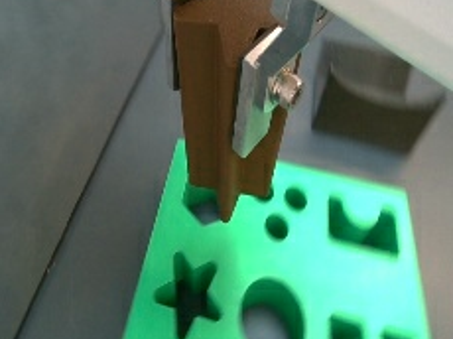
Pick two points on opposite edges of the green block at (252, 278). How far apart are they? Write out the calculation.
Real size: about 23.3 cm
Endpoints: (140, 278), (418, 278)
Size in pixels = 418 - 140 = 278 px
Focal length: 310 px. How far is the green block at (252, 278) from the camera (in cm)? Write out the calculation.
Depth = focal length * real size / size in pixels = 310 * 23.3 / 278 = 26.0 cm
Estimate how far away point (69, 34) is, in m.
0.369
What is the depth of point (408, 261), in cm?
26.4
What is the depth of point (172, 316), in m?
0.245
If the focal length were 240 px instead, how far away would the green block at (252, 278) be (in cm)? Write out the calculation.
Depth = focal length * real size / size in pixels = 240 * 23.3 / 278 = 20.1 cm
